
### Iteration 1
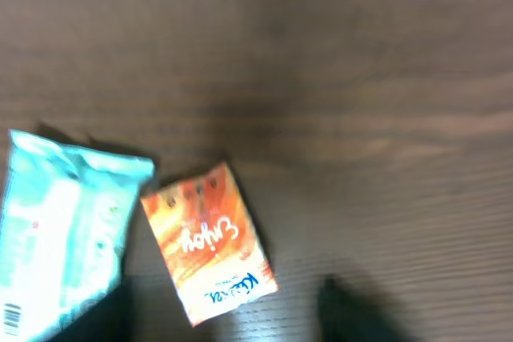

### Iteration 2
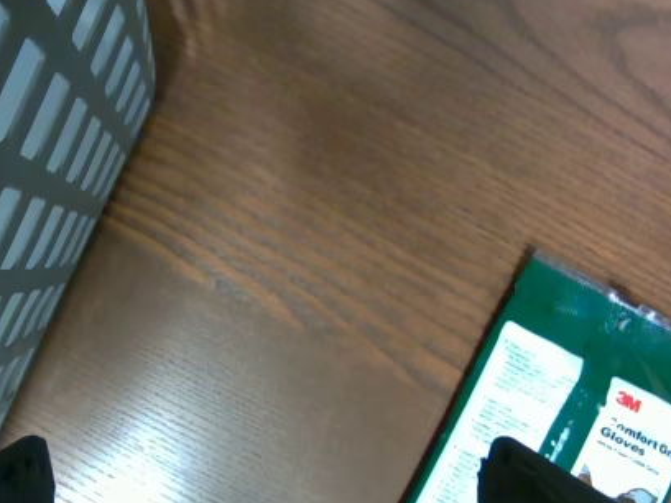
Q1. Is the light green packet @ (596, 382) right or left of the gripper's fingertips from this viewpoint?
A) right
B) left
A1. A) right

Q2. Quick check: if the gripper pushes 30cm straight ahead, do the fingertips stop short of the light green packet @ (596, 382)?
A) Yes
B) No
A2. B) No

